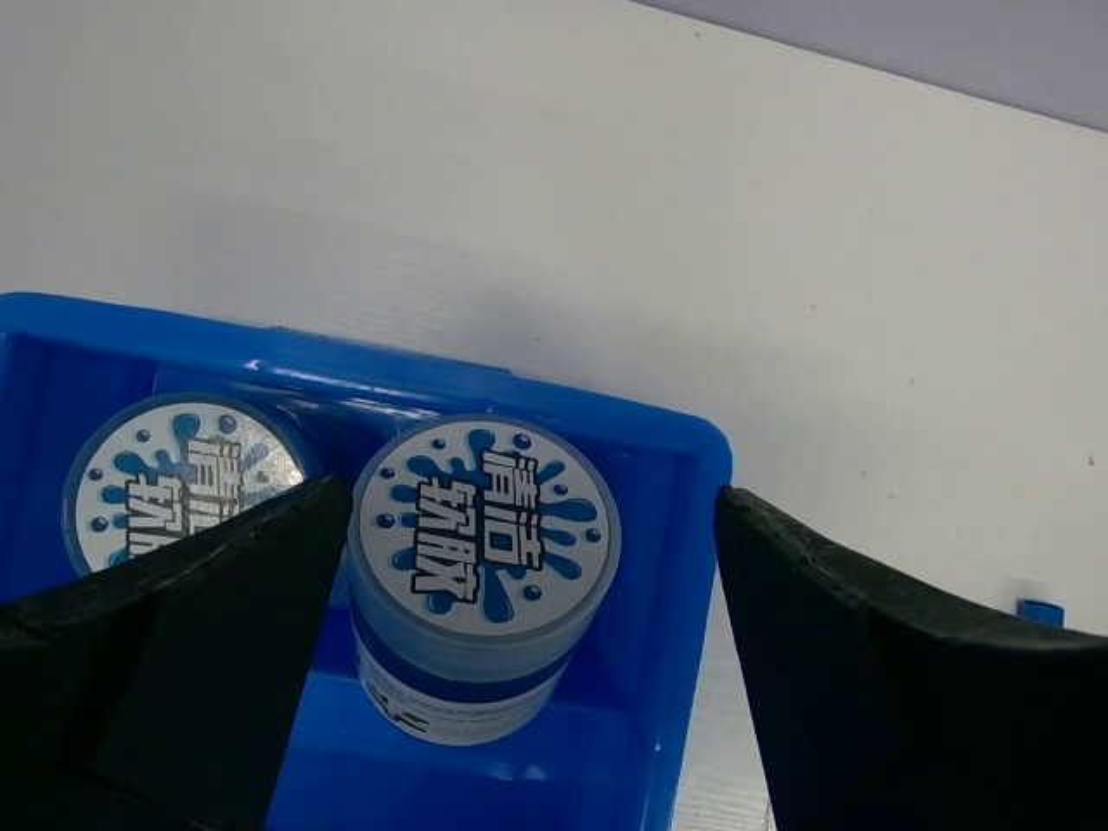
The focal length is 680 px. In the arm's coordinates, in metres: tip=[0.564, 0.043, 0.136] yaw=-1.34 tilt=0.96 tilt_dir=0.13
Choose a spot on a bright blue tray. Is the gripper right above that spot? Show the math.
Bright blue tray: pixel (594, 762)
Going straight down, the gripper lands at: (523, 496)
Offset right in the picture ≈ 0.034 m
Offset up in the picture ≈ -0.096 m
Picture right, in the arm's axes = (cos(yaw), sin(yaw)) = (cos(-1.34), sin(-1.34)) = (0.229, -0.973)
Picture up, in the arm's axes = (-sin(yaw), cos(yaw)) = (0.973, 0.229)
Move = offset right × picture right + offset up × picture up = 0.034 × (0.229, -0.973) + (-0.096) × (0.973, 0.229) = (-0.086, -0.055) m
New position = tip + move = (0.564, 0.043) + (-0.086, -0.055) = (0.478, -0.012) m
Length of the move = √((-0.086)² + (-0.055)²) = 0.102 m
Lined up (within 0.02 m)? 0.102 ≥ 0.02, so no
